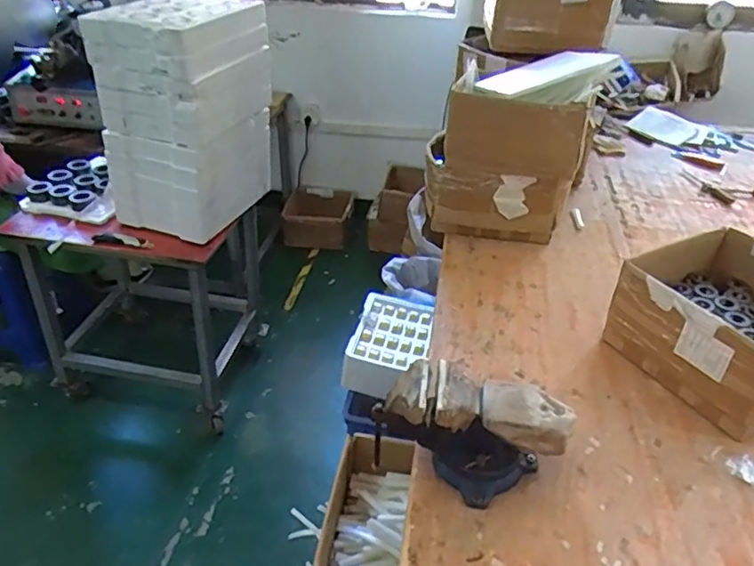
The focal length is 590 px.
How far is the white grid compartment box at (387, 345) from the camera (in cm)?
164.0
